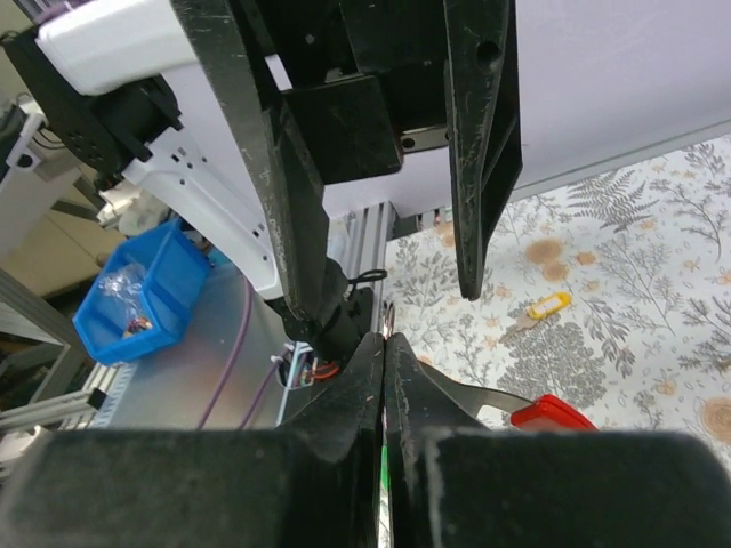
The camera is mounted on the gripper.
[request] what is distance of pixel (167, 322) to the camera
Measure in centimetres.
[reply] 82.8
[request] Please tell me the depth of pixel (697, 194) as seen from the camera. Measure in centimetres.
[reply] 56.3
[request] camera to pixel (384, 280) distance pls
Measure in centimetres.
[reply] 71.9
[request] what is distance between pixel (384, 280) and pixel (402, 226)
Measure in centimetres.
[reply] 14.1
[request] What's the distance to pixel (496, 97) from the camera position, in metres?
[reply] 0.157
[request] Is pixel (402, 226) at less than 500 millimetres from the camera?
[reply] no
